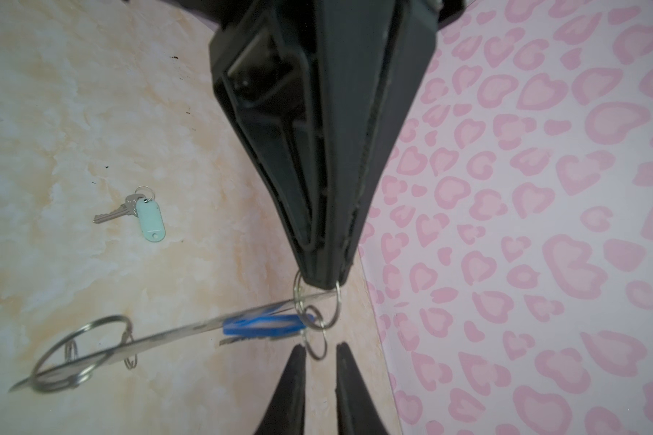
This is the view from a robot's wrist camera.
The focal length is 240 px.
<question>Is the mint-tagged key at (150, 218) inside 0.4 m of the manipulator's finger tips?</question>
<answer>yes</answer>
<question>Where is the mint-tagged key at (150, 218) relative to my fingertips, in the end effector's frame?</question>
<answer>0.195 m to the left, then 0.035 m down, then 0.182 m forward</answer>
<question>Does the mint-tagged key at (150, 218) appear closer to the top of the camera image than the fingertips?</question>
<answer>yes</answer>
